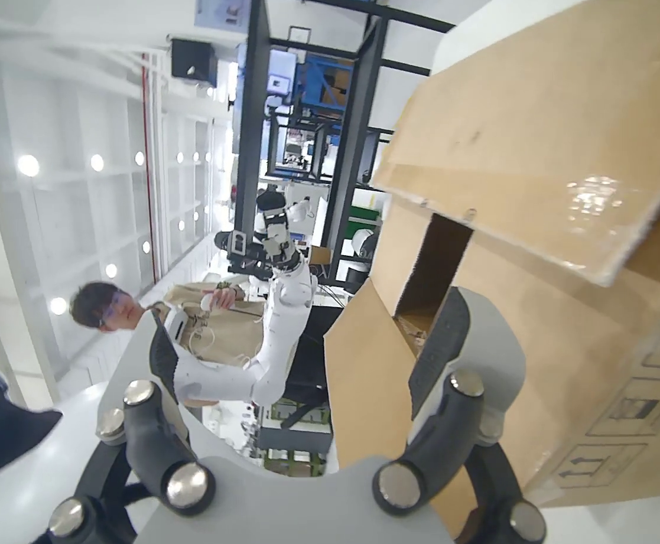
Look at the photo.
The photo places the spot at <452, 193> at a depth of 19 cm.
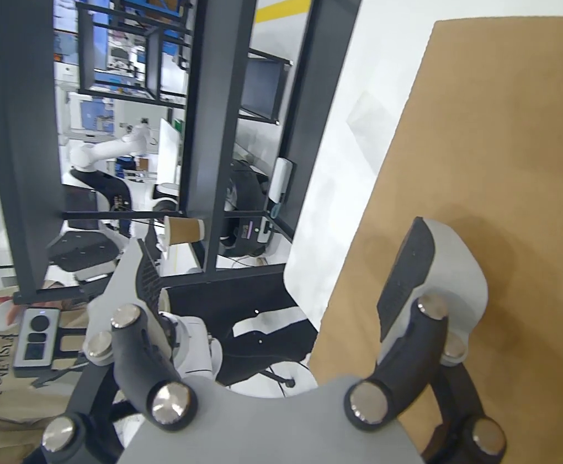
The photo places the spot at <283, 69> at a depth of 137 cm.
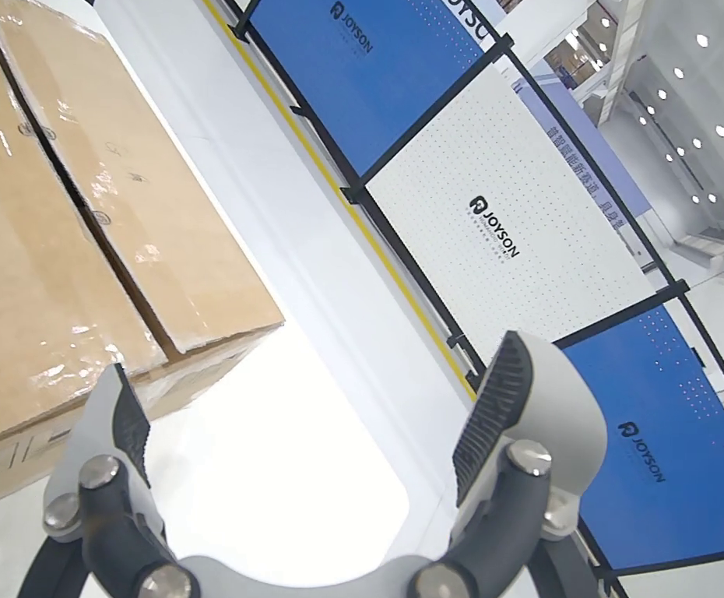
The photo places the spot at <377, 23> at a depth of 224 cm.
